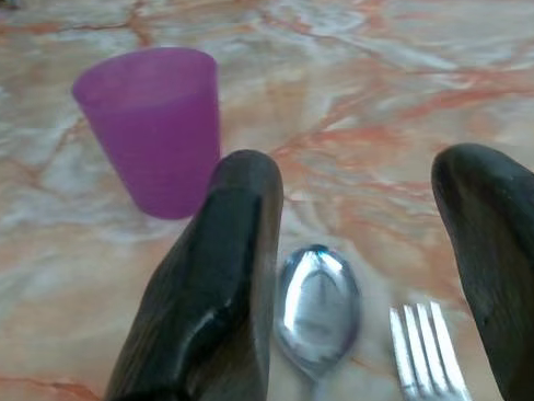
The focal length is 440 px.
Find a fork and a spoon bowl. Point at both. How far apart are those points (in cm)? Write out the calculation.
Fork: pixel (428, 368), depth ≈ 17.8 cm
Spoon bowl: pixel (321, 304), depth ≈ 19.6 cm
Difference in the image plane ≈ 4.8 cm
Depth difference = 19.6 - 17.8 = 1.8 cm
Distance = sqrt(difference in the image plane^2 + depth difference^2) = sqrt(4.8^2 + 1.8^2) = 5.1 cm
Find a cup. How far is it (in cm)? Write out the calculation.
Location: (153, 126)
Opposite edges: (96, 136), (219, 131)
Apparent size = sqrt((219 - 96)^2 + (136 - 131)^2) = 123 px
Physical size ≈ 6.1 cm
Depth = focal length * physical size / apparent size = 440 * 6.1 / 123 = 21.8 cm
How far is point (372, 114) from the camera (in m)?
0.343
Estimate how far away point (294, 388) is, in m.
0.174
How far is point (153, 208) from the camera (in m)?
0.253
